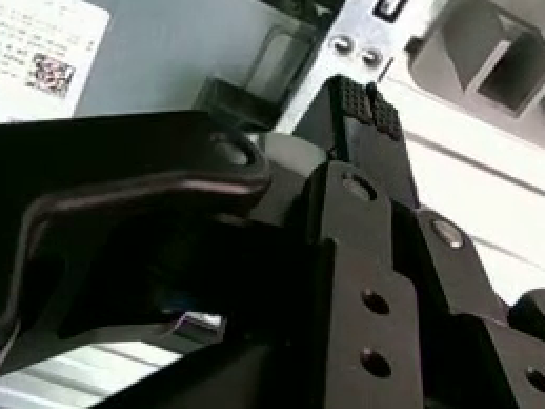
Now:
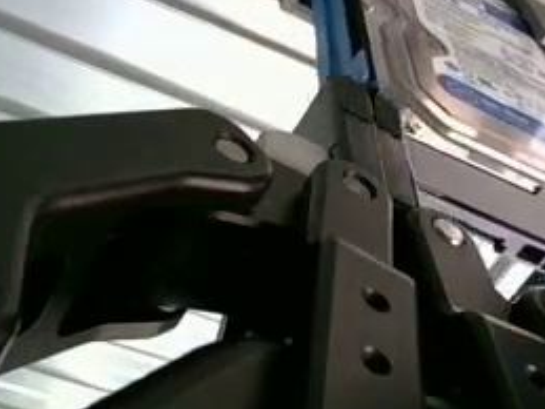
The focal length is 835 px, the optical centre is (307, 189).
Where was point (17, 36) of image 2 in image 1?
hidden
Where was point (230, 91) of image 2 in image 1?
[490, 224]
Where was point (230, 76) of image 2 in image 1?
[492, 213]
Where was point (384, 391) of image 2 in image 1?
on the gripper
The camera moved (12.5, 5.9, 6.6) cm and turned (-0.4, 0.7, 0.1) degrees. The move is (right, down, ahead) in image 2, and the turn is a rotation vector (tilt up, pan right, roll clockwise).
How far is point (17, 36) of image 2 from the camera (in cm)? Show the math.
Same point in image 1: hidden, so can't triangulate
Depth by eye: about 35.3 cm
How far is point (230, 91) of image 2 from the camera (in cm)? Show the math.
Same point in image 1: (490, 224)
Lens distortion: small
With the camera's turn undone = (490, 224) rotated by (0.4, -0.7, -0.1) degrees = (479, 218)
Disparity in x = 479 - 230 = 249 px
Pixels from centre = 479 - 307 = 172 px
Depth = (focal length * move right - pixels from centre * move ahead) / disparity = (835 * 12.5 - 172 * 6.6) / 249 = (10437.5 - 1135.2) / 249 = 9302.3 / 249 = 37.4 cm
